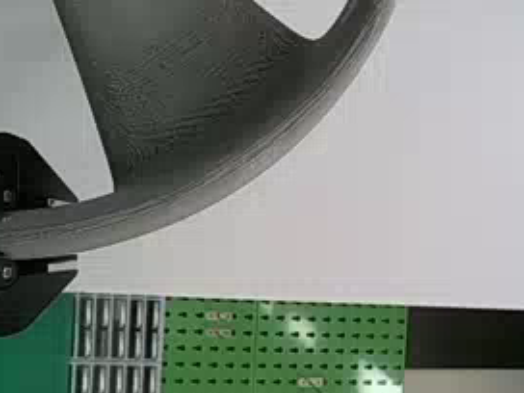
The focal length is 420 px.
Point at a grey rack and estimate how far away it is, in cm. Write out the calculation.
Location: (112, 384)
Edge pixels: (71, 377), (159, 381)
Size in pixels = √((159 - 71)² + (381 - 377)²) = 88 px
True size ≈ 21.9 cm
Distance from the camera = focal length · true size / size in pixels = 420 · 21.9 / 88 = 104.5 cm
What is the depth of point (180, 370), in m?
1.224
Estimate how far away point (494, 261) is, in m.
0.418
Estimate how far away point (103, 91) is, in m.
0.136
